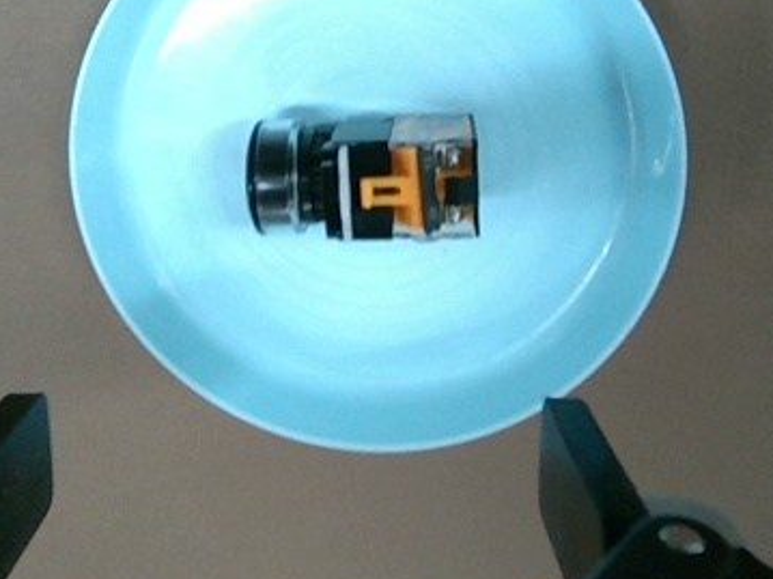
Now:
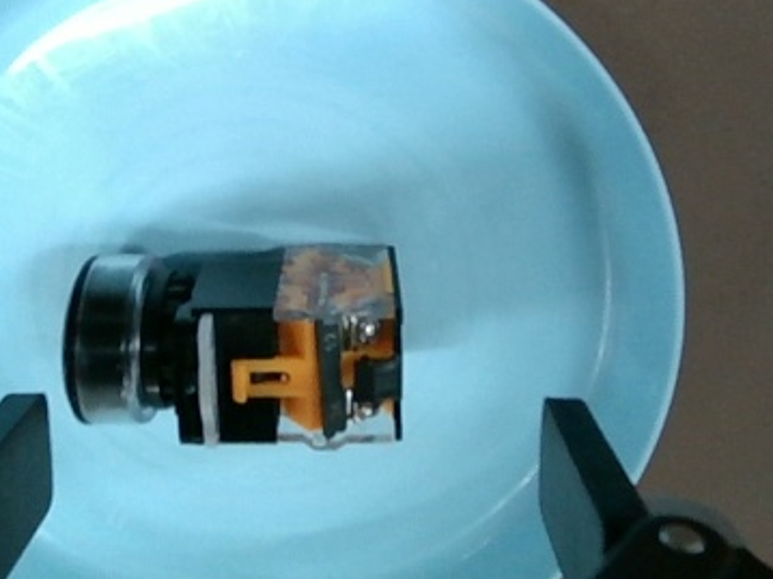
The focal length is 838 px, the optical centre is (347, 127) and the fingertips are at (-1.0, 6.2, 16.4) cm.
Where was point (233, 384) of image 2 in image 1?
[362, 195]
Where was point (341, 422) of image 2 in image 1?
[436, 224]
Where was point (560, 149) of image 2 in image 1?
[601, 55]
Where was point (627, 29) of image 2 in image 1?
out of view
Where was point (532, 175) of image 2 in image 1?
[581, 74]
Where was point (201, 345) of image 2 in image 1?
[340, 167]
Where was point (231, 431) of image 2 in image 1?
[361, 231]
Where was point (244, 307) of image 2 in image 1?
[368, 141]
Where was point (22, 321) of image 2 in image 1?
[209, 177]
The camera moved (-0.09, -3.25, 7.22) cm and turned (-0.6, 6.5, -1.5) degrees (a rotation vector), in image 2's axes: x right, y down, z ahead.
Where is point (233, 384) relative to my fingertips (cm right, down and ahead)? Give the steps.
Same point in image 1: (362, 195)
Lens distortion: small
Corrected for the turn = (362, 195) rotated by (0.6, -6.5, 1.5) degrees = (265, 186)
Shift in y = 186 − 384 = -198 px
Pixels from centre = 186 − 127 = 59 px
Depth = (focal length × move down − pixels from centre × move ahead) ÷ shift = (838 × (-3.25) − 59 × 7.22) ÷ (-198) = (-2723.5 − 425.98) ÷ (-198) = -3149.48 ÷ (-198) = 15.9 cm
Right of the camera = (x − centre x) × depth ÷ focal length = (233 − 347) × 15.9 ÷ 838 = -2.2 cm
Down from the camera = (y − centre y) × depth ÷ focal length = (384 − 127) × 15.9 ÷ 838 = 4.9 cm
Offset = (right, down, depth) − fingertips = (-2.2, 4.9, 15.9) − (-1.0, 6.2, 16.4) = (-1.2, -1.3, -0.5) cm
Is that point where the fingertips would close? maybe
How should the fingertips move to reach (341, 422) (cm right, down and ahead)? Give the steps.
Same point in image 1: (436, 224)
Lens distortion: small
Corrected for the turn = (436, 224) rotated by (0.6, -6.5, 1.5) degrees = (338, 216)
Shift in y = 216 − 422 = -206 px
Pixels from centre = 216 − 127 = 89 px
Depth = (focal length × move down − pixels from centre × move ahead) ÷ shift = (838 × (-3.25) − 89 × 7.22) ÷ (-206) = (-2723.5 − 642.58) ÷ (-206) = -3366.08 ÷ (-206) = 16.3 cm
Right of the camera = (x − centre x) × depth ÷ focal length = (341 − 347) × 16.3 ÷ 838 = -0.1 cm
Down from the camera = (y − centre y) × depth ÷ focal length = (422 − 127) × 16.3 ÷ 838 = 5.7 cm
Offset = (right, down, depth) − fingertips = (-0.1, 5.7, 16.3) − (-1.0, 6.2, 16.4) = (0.9, -0.5, -0.1) cm
Is that point where the fingertips would close? yes
